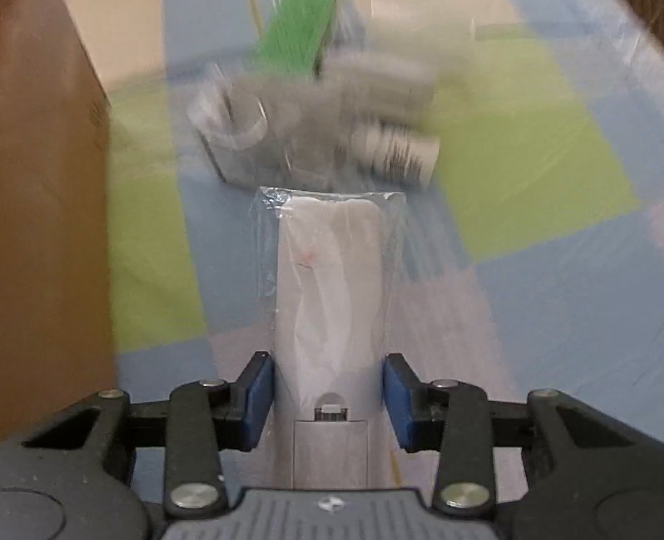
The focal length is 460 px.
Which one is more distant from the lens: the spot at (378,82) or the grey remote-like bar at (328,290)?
Seen from the camera, of the spot at (378,82) and the grey remote-like bar at (328,290) the further one is the spot at (378,82).
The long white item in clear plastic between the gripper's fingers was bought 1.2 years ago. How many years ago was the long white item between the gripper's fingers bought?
It was bought 1.2 years ago.
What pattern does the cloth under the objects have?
It has a pattern of large checks in blue, green and pale tones.
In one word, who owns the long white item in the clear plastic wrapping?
Unknown
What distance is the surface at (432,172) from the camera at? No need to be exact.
The distance from the camera to the surface at (432,172) is 0.25 m.
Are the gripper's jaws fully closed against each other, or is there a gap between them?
The jaws are open, with a gap between them.
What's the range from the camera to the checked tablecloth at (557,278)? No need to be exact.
The checked tablecloth at (557,278) lies at roughly 0.25 m from the camera.
